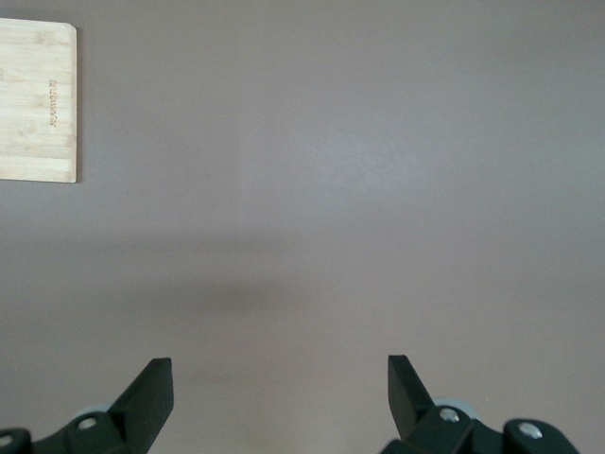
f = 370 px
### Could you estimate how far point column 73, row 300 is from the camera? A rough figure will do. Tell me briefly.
In camera coordinates, point column 73, row 300 has a depth of 607 mm.

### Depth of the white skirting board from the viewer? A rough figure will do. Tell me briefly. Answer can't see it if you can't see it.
can't see it

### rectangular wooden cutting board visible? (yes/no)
Yes

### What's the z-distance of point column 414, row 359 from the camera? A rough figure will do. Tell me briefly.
From the viewpoint of this photo, point column 414, row 359 is 624 mm away.

